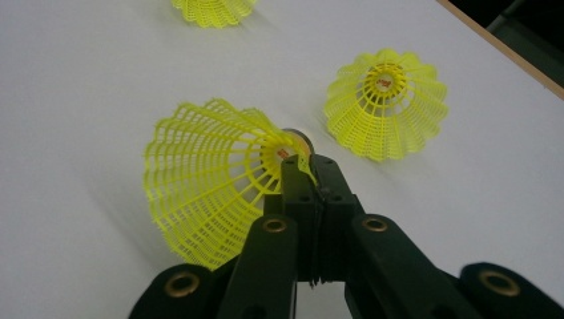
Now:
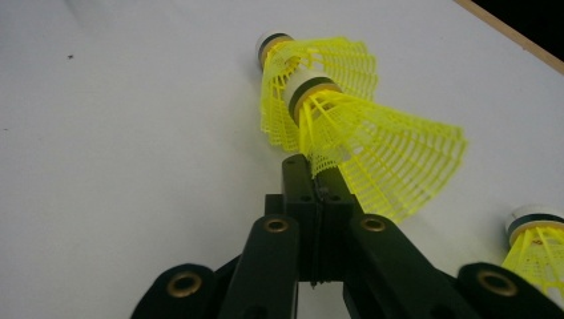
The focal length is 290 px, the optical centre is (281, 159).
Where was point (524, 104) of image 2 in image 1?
[404, 16]
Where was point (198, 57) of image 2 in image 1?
out of view
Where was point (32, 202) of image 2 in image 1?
out of view
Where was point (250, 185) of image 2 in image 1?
[170, 40]
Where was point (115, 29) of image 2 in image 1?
out of view
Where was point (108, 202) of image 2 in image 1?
[49, 38]
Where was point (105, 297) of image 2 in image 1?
[53, 90]
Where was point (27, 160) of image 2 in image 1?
out of view
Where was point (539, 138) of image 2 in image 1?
[409, 38]
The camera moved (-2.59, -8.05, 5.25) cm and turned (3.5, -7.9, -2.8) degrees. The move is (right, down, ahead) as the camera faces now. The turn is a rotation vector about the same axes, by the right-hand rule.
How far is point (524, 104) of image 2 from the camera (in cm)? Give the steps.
In image 1: (404, 16)
Lens distortion: small
Without the rotation = (404, 16) rotated by (-3.5, 7.9, 2.8) degrees = (457, 35)
Parallax in y = 35 - 104 = -69 px
Pixels from centre = 35 - 159 = -124 px
Depth = (focal length × move down - pixels from centre × move ahead) / parallax = (290 × (-8.05) - (-124) × 5.25) / (-69) = (-2334.5 - (-651)) / (-69) = -1683.5 / (-69) = 24.4 cm
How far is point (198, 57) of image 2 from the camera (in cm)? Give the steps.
In image 1: out of view, so can't triangulate
Depth ≈ 18.9 cm
